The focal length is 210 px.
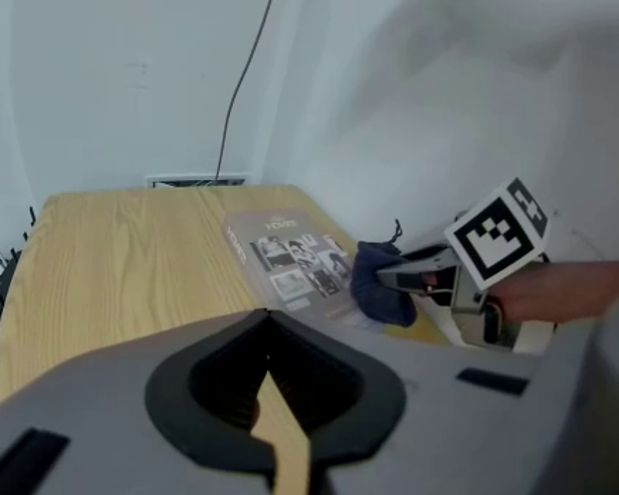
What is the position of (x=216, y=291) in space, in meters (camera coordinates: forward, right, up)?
(0.277, -0.124, -0.064)

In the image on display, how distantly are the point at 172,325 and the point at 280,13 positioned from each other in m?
0.710

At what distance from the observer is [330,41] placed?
16.15 inches

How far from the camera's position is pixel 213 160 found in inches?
21.46

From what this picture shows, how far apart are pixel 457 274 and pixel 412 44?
422mm

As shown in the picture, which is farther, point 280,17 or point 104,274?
point 280,17

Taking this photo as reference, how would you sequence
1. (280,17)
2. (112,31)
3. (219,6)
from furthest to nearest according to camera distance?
(280,17) → (219,6) → (112,31)

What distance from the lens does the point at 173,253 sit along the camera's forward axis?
287 mm

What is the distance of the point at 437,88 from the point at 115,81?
0.671 meters

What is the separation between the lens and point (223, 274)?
0.987ft

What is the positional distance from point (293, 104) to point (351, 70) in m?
0.184

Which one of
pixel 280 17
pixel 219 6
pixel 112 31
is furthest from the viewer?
pixel 280 17

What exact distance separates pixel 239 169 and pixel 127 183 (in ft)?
1.119

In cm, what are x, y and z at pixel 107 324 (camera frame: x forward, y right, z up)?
(17.9, -22.2, -10.2)

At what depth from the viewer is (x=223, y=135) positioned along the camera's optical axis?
485mm

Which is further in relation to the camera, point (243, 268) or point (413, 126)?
point (413, 126)

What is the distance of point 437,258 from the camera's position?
0.234 metres

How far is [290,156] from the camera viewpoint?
63.0 centimetres

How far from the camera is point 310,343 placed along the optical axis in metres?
0.085

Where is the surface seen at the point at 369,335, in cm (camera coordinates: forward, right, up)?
(9.1, 2.6, -3.7)

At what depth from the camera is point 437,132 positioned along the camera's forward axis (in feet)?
1.098

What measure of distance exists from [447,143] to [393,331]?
1.074 feet

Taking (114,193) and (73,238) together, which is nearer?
(73,238)
